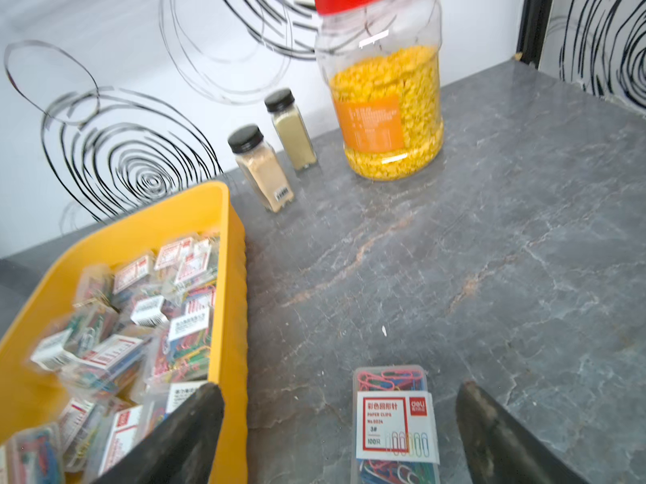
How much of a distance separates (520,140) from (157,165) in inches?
24.97

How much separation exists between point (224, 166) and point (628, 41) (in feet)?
2.165

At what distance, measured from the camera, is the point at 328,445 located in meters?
0.198

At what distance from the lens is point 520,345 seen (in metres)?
0.192

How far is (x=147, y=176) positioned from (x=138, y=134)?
8.2 cm

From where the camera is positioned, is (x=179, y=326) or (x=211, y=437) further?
(x=179, y=326)

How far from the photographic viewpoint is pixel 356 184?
1.245 feet

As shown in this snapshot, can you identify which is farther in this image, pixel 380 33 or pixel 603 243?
pixel 380 33

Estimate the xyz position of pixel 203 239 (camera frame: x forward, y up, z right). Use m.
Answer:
(0.375, 0.003, -0.159)

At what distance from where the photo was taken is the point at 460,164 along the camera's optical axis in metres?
0.333

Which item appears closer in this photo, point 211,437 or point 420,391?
point 211,437

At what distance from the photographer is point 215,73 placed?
47.7 centimetres

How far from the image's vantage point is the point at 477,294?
22.6 centimetres

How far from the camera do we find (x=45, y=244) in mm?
606

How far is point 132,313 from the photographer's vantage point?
32.1 cm

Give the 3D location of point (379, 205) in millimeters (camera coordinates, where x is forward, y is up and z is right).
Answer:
(336, 42, 72)

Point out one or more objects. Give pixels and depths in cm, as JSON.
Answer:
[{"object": "single case", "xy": [395, 423], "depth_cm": 17.0}, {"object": "box", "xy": [235, 293], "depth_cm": 26.8}, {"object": "tabletop", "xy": [546, 272], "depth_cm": 21.7}]

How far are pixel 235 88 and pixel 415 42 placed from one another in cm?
34.3
